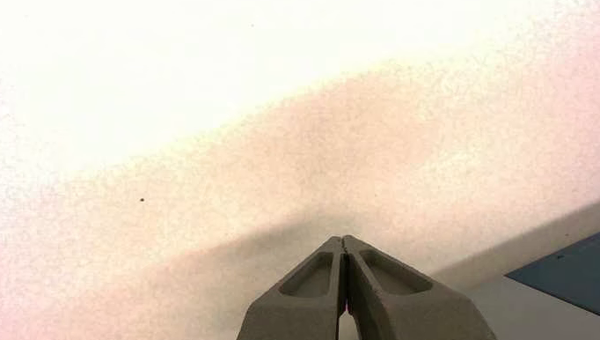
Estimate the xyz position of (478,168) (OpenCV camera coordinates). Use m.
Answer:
(0.095, -0.001, 0.198)

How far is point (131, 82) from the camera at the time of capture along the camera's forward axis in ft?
0.678

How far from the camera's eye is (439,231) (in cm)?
19.6

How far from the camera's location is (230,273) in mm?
197

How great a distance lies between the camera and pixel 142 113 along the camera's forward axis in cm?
20.5

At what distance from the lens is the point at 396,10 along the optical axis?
0.206 meters

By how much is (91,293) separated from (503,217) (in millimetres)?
219

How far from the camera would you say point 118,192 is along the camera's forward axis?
0.202 metres

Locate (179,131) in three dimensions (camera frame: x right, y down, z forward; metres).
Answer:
(-0.063, -0.020, 0.204)

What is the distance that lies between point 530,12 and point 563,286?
0.478 ft

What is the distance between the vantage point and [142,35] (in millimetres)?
209

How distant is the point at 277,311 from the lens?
0.265 ft

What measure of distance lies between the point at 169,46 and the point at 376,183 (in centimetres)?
13.2

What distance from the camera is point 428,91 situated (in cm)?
20.2

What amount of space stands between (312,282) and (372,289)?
0.015 m

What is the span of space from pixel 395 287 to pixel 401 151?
0.119 m

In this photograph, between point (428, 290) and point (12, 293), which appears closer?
point (428, 290)

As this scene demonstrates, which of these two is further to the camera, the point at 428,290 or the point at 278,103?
the point at 278,103

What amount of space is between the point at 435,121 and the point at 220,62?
118 mm

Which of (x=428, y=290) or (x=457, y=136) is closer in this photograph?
(x=428, y=290)

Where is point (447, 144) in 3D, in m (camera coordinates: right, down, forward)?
(0.078, -0.014, 0.200)
